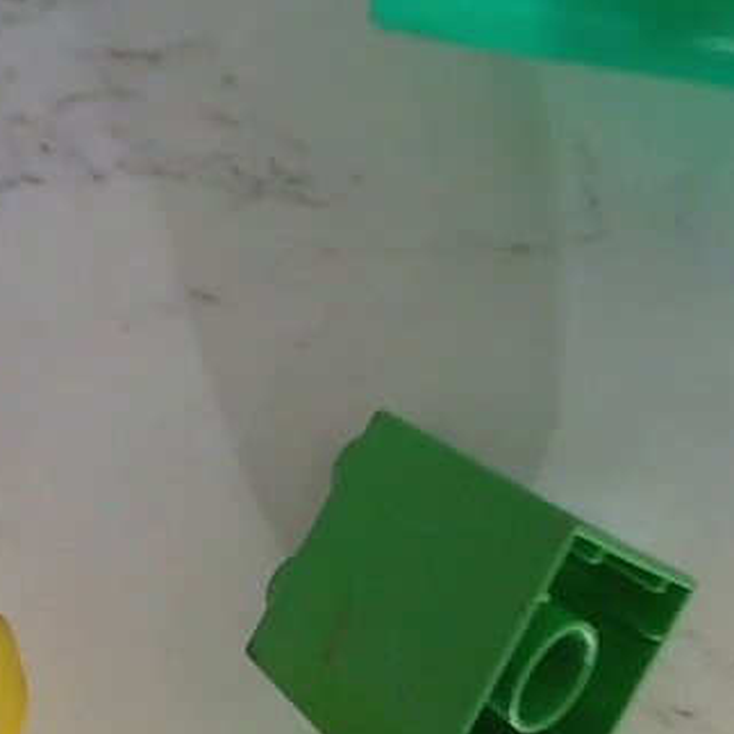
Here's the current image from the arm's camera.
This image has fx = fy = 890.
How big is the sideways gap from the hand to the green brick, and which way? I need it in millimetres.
right: 7 mm

